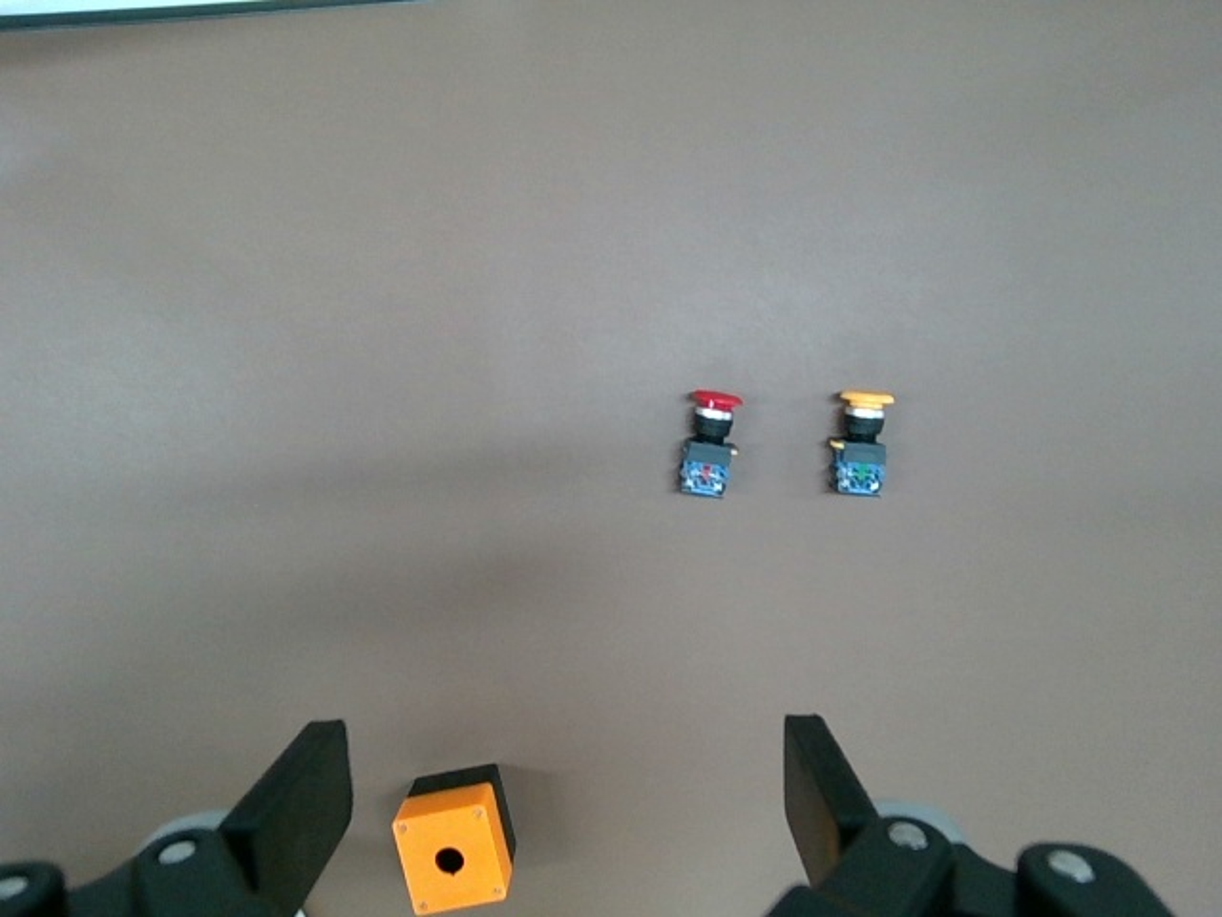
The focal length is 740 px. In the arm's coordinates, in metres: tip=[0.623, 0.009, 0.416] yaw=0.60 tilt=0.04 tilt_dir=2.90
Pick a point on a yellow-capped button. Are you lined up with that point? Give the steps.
Yellow-capped button: at (860, 444)
Spot straight below the gripper: (611, 491)
Error right in the picture: about 0.187 m
Error up in the picture: about 0.036 m
Picture right, in the arm's axes = (cos(yaw), sin(yaw)) = (cos(0.60), sin(0.60)) = (0.825, 0.565)
Picture up, in the arm's axes = (-sin(yaw), cos(yaw)) = (-0.565, 0.825)
Move = error right * picture right + error up * picture up = 0.187 * (0.825, 0.565) + 0.036 * (-0.565, 0.825) = (0.134, 0.135) m
Goal = tip + move = (0.623, 0.009) + (0.134, 0.135) = (0.757, 0.144) m
Length of the move = sqrt(0.134^2 + 0.135^2) = 0.190 m
Lined up (within 0.02 m)? 0.190 >= 0.02, so no
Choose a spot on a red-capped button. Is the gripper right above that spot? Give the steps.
Red-capped button: at (709, 444)
Spot straight below the gripper: (611, 491)
Error right in the picture: about 0.074 m
Error up in the picture: about 0.038 m
Picture right, in the arm's axes = (cos(yaw), sin(yaw)) = (cos(0.60), sin(0.60)) = (0.825, 0.565)
Picture up, in the arm's axes = (-sin(yaw), cos(yaw)) = (-0.565, 0.825)
Move = error right * picture right + error up * picture up = 0.074 * (0.825, 0.565) + 0.038 * (-0.565, 0.825) = (0.040, 0.073) m
Goal = tip + move = (0.623, 0.009) + (0.040, 0.073) = (0.663, 0.082) m
Length of the move = sqrt(0.040^2 + 0.073^2) = 0.083 m
Lined up (within 0.02 m)? 0.083 >= 0.02, so no
